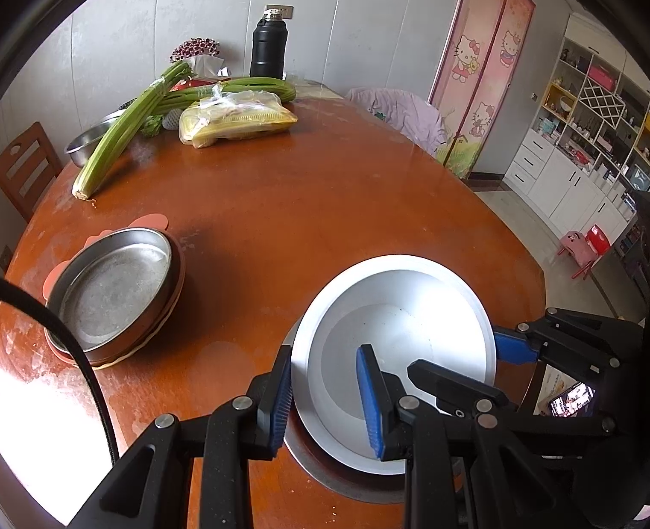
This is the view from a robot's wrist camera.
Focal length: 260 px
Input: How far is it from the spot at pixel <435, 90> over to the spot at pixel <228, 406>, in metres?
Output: It's about 1.884 m.
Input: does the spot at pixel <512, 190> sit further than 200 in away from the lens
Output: no
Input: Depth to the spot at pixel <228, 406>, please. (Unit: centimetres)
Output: About 7.2 cm.
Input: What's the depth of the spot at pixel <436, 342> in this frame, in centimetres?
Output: About 14.9 cm from the camera.
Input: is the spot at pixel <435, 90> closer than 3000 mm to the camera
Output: yes
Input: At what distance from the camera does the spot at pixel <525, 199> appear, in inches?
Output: 90.2 in.
